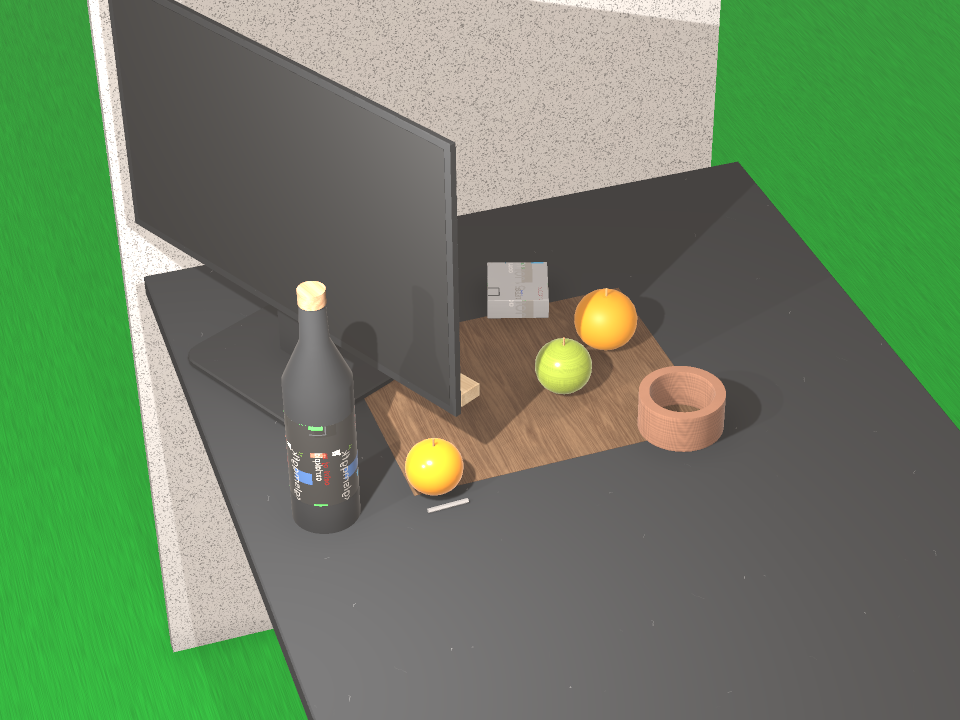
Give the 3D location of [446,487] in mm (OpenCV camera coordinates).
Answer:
(-37, 141, 2460)

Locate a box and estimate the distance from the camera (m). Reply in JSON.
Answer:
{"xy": [517, 290], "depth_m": 2.756}

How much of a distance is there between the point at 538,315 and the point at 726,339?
0.234m

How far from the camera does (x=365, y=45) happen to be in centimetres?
287.9

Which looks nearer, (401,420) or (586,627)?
(586,627)

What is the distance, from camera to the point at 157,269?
2972 millimetres

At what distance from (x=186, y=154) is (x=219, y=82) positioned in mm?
148

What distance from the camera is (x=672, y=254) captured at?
9.403ft

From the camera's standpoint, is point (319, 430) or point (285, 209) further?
point (285, 209)

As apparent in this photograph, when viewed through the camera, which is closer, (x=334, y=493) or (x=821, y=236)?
(x=334, y=493)

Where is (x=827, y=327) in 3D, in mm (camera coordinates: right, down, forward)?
(428, -40, 2734)

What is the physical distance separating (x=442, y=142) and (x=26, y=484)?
5.446 feet

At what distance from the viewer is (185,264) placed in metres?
2.982

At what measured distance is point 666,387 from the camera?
2.594m

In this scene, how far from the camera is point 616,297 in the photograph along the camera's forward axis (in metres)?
2.670

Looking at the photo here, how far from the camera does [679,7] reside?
118.27 inches

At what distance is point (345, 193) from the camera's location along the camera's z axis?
243.0cm

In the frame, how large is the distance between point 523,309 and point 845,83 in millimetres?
2183
